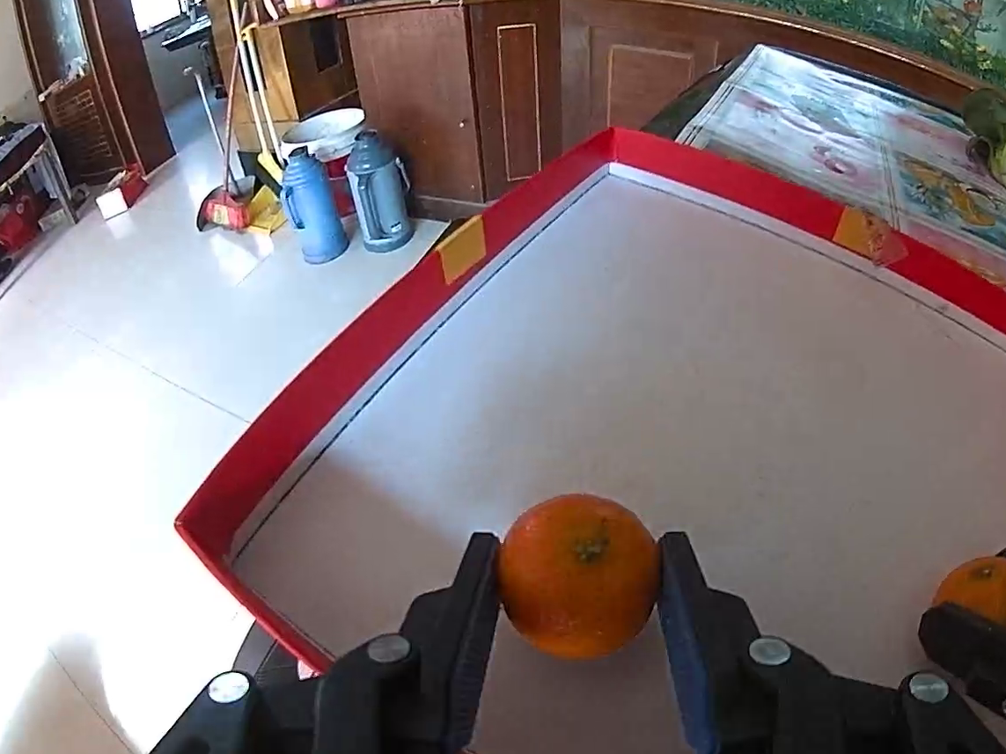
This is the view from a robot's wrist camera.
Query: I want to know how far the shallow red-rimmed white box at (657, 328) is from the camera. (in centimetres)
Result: 19.4 centimetres.
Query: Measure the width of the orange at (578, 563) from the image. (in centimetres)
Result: 3.3 centimetres.
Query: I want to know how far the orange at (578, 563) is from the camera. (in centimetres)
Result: 10.1 centimetres.
